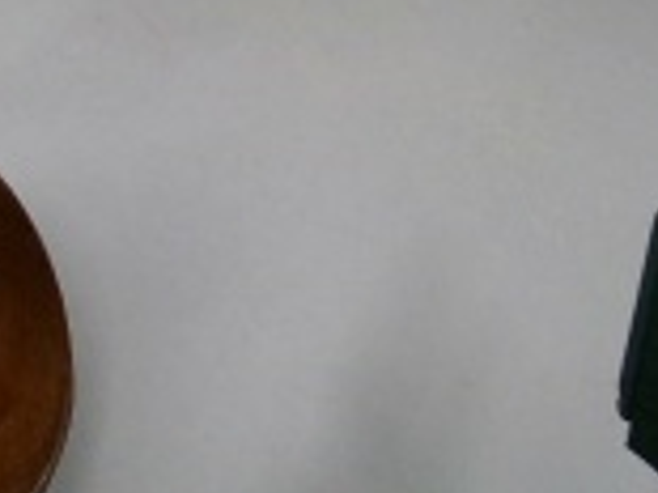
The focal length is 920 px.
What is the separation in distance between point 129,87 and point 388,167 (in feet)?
0.175

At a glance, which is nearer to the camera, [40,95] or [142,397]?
[142,397]

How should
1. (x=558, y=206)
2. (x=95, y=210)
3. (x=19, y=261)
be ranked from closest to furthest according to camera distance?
1. (x=19, y=261)
2. (x=95, y=210)
3. (x=558, y=206)

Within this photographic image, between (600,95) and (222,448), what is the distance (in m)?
0.114

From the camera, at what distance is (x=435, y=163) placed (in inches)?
7.32

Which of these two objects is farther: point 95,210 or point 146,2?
point 146,2

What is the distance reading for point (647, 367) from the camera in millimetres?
91

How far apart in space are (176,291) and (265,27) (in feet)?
0.230

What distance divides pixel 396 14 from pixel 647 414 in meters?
0.135

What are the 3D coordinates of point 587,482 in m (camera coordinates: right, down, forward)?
(0.038, 0.035, 0.155)

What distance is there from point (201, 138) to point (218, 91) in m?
0.013

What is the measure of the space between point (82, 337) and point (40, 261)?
0.052 ft

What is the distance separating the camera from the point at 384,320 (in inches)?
6.43

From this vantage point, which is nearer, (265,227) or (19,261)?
(19,261)

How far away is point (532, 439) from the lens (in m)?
0.157

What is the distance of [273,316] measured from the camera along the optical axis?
159mm

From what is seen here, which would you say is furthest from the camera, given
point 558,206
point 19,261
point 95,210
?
point 558,206

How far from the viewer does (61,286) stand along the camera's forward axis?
5.98 inches

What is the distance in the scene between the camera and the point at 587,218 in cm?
18.6

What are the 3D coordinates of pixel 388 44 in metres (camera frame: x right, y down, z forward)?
(0.012, -0.043, 0.203)

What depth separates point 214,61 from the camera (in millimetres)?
190

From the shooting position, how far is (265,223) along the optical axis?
17.0cm

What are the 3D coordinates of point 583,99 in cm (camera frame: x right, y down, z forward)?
(5.1, -3.1, 20.5)
